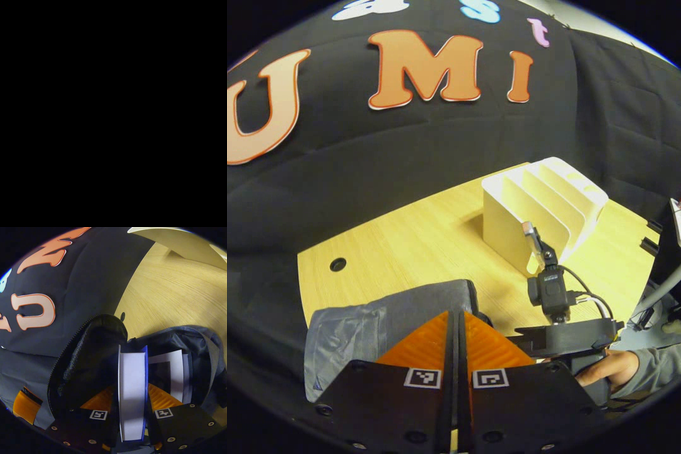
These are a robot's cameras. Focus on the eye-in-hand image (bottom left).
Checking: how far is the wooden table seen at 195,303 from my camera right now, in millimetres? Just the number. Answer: 155
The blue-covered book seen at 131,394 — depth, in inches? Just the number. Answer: 4.2
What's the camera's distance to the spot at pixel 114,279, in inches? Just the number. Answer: 17.6
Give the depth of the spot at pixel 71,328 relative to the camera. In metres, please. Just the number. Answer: 0.641
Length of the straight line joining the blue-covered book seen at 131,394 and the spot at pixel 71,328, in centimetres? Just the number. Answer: 63.5
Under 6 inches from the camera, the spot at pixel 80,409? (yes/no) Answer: yes
